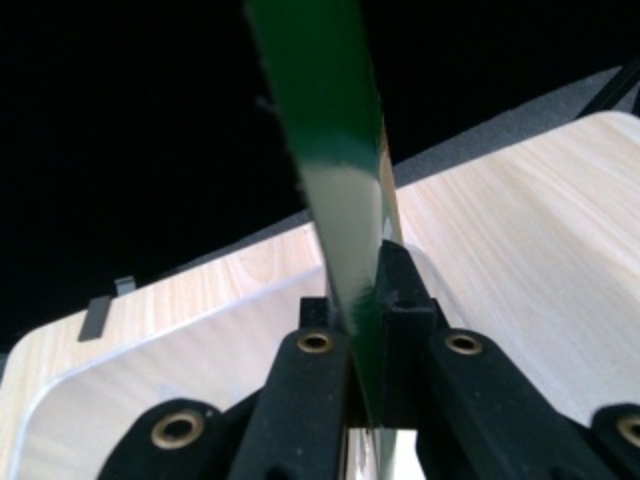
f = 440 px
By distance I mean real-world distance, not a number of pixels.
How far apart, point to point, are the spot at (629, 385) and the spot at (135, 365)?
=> 28.7 centimetres
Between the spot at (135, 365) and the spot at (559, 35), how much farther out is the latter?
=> 75.0 centimetres
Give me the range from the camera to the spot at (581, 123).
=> 39.4 centimetres
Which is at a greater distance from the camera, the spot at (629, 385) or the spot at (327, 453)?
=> The spot at (629, 385)
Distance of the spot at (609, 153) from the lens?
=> 36.4 centimetres
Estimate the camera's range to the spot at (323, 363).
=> 6.7 centimetres
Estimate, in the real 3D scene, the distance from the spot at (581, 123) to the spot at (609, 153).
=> 4.6 centimetres
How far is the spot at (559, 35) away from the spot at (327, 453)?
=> 121.0 centimetres
